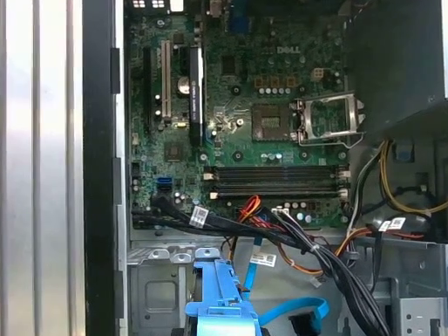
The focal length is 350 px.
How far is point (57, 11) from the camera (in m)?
0.410
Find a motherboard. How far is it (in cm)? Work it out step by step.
Location: (219, 79)
Opposite edges: (238, 18), (238, 208)
Apparent span = 208 − 18 = 190 px
Real span ≈ 21.2 cm
Distance = focal length × real span ÷ apparent span = 350 × 21.2 ÷ 190 = 39.1 cm
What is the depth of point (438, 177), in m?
0.397
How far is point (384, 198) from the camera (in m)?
0.367
